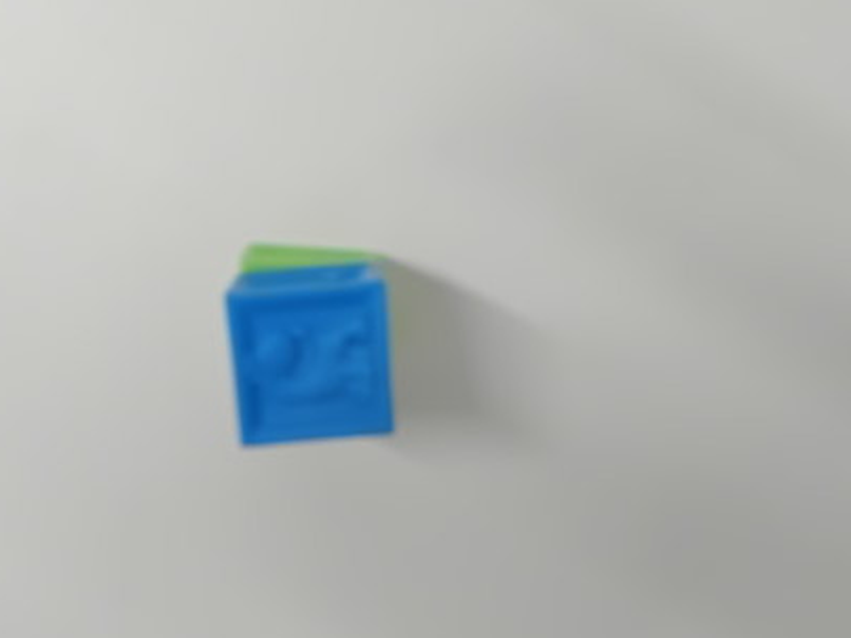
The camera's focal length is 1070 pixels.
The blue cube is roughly 0.052 meters across.
